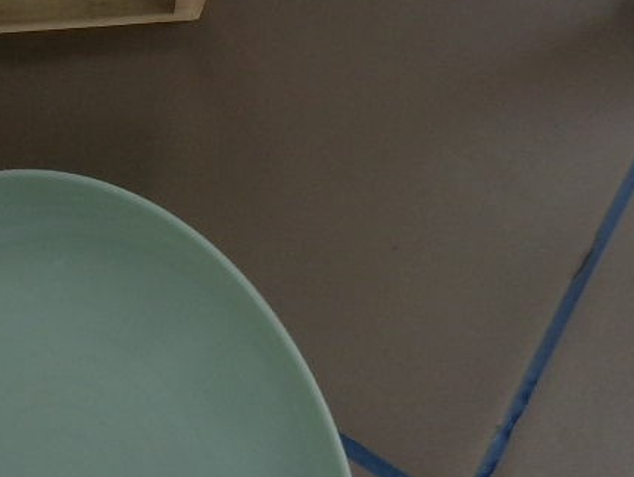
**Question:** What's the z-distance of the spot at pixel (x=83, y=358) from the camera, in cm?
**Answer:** 20.0 centimeters

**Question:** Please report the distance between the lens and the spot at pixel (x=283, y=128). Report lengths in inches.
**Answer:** 15.0 inches

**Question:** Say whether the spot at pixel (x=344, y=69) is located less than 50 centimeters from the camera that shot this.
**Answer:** Yes

